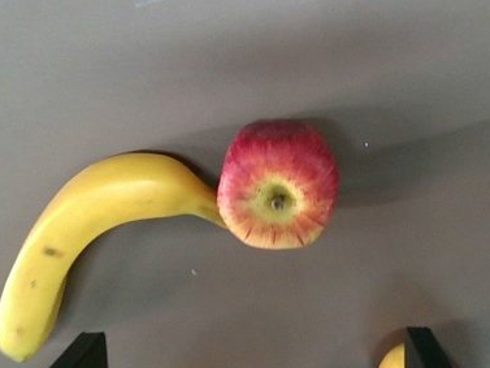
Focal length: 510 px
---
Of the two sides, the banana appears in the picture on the left.
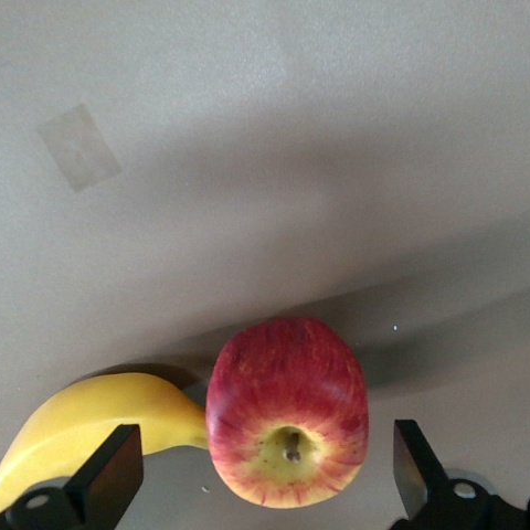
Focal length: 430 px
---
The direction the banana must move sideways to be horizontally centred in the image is right.
